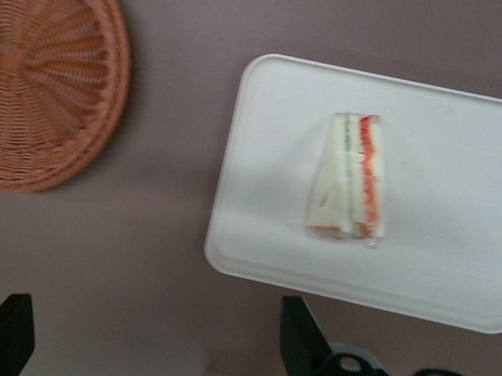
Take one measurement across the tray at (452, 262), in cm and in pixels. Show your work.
Physical size ≈ 26.5 cm
Edges: (362, 304), (409, 82)
Size in the image = √((409 − 362)² + (304 − 82)²) = 227 px
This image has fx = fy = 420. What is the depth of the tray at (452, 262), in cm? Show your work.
Depth = focal length × physical size / size in the image = 420 × 26.5 / 227 = 49.0 cm
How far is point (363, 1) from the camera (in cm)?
44.6
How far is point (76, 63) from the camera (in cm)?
48.2
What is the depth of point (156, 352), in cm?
55.8
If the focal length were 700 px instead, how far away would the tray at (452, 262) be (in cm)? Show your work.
Depth = focal length × physical size / size in the image = 700 × 26.5 / 227 = 81.7 cm
